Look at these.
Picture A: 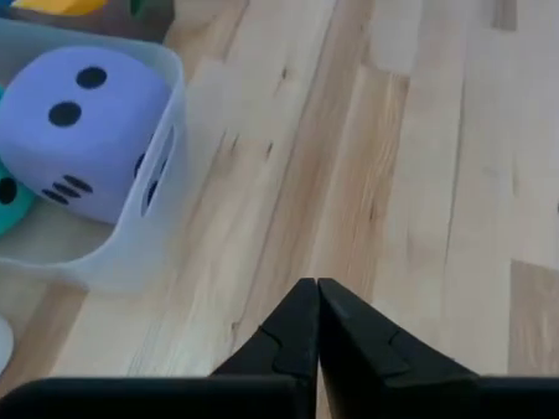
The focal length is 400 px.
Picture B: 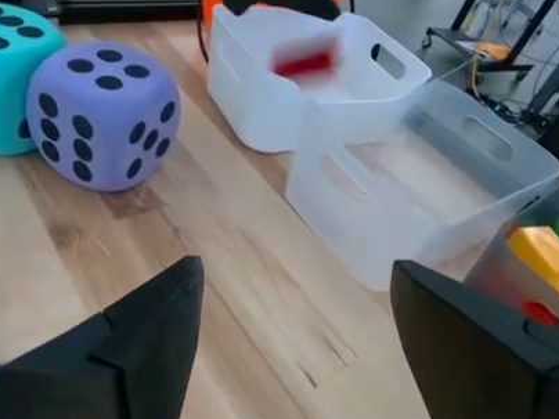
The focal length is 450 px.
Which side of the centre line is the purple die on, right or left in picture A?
Left
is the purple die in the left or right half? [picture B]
Left
